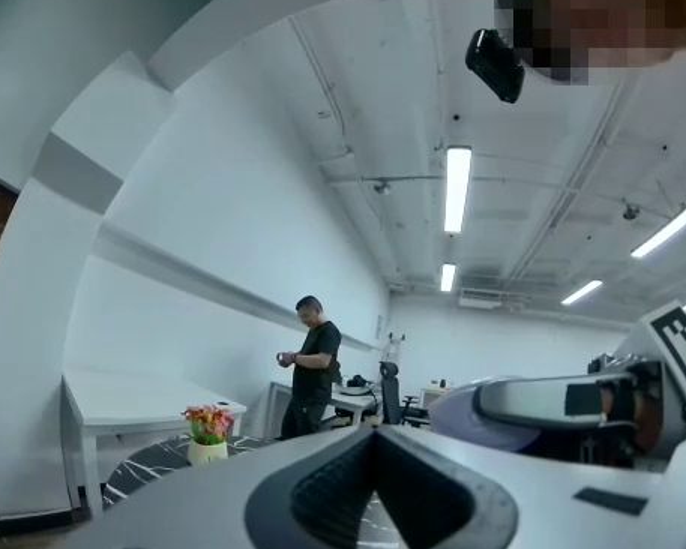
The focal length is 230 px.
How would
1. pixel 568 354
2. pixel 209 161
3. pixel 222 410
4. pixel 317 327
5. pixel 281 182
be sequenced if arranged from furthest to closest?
pixel 568 354
pixel 281 182
pixel 317 327
pixel 209 161
pixel 222 410

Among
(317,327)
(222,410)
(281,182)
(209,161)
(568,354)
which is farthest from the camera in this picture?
(568,354)

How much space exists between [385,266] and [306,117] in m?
3.041

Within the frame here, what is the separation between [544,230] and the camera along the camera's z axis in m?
2.438

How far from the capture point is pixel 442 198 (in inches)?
107.54

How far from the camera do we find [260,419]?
1.842 m

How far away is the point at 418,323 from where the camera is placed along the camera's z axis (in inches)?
193.67

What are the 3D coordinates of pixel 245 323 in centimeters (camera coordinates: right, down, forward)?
(-80.8, 38.0, 179.1)

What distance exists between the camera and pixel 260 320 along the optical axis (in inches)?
76.47

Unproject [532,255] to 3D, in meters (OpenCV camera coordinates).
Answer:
(3.046, -0.426, 2.980)

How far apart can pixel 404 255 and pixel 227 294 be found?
10.804 ft

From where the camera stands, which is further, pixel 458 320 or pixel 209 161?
pixel 458 320

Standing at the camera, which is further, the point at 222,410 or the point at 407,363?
the point at 407,363

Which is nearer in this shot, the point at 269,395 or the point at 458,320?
the point at 269,395

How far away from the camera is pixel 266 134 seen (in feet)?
5.647

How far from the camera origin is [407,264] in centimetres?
448.8

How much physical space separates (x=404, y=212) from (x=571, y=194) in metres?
2.173

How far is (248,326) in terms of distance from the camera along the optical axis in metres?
1.820

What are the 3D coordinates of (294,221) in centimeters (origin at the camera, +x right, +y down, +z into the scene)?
(-45.2, -50.4, 215.6)

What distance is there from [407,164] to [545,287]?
4.114 m

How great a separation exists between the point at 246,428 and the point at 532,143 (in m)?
3.836

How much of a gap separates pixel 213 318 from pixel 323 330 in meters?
0.798

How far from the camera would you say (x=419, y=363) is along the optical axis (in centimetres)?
452.5
